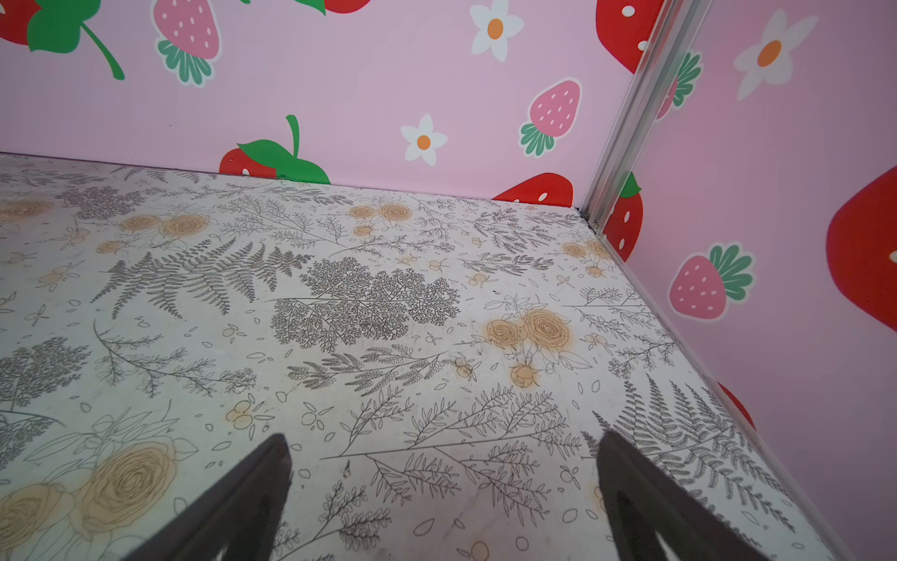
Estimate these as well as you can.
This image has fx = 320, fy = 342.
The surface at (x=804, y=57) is 19.9 centimeters above the work surface.
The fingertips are 9.7 centimeters off the work surface.
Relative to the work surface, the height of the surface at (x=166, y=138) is 2.2 centimeters.
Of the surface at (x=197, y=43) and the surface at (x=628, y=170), the surface at (x=628, y=170) is lower.
